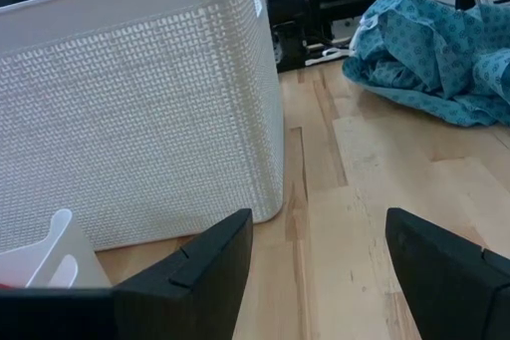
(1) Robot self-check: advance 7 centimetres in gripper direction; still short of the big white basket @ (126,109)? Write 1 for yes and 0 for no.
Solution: 1
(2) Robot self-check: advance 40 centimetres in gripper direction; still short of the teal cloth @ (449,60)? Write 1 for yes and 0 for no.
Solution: 0
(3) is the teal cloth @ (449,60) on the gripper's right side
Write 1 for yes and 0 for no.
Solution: 1
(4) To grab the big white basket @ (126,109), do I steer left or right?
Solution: Left.
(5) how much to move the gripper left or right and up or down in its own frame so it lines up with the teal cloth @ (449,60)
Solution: Right: 17.5 centimetres, up: 4.1 centimetres.
